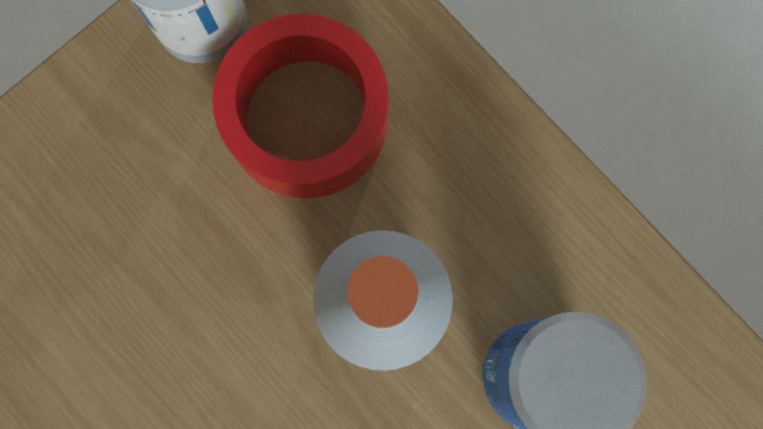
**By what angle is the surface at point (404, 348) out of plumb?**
30°

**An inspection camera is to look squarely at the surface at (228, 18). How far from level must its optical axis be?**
0°

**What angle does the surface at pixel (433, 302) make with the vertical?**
30°

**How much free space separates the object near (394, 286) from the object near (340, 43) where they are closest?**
0.047 meters

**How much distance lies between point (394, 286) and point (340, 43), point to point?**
0.202 meters

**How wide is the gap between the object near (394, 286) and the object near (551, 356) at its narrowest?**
0.034 meters

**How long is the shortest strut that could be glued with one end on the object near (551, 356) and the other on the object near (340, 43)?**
0.130 meters

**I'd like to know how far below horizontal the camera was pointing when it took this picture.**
81°

